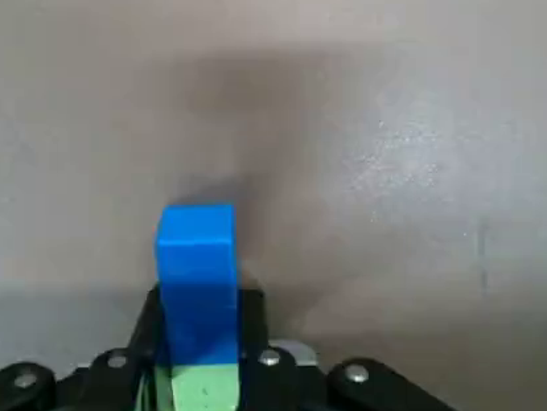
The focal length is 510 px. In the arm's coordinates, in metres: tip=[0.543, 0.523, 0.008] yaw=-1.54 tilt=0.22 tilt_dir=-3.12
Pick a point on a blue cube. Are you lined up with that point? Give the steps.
Blue cube: at (197, 271)
Going straight down, the gripper lands at: (210, 312)
Gap right in the picture ≈ -0.001 m
Gap up in the picture ≈ 0.034 m
Picture right, in the arm's axes = (cos(yaw), sin(yaw)) = (cos(-1.54), sin(-1.54)) = (0.031, -1.000)
Picture up, in the arm's axes = (-sin(yaw), cos(yaw)) = (1.000, 0.031)
Move = gap right * picture right + gap up * picture up = -0.001 * (0.031, -1.000) + 0.034 * (1.000, 0.031) = (0.034, 0.002) m
New position = tip + move = (0.543, 0.523) + (0.034, 0.002) = (0.577, 0.525) m
Distance to move = sqrt(0.034^2 + 0.002^2) = 0.034 m
Lined up (within 0.02 m)? 0.034 >= 0.02, so no
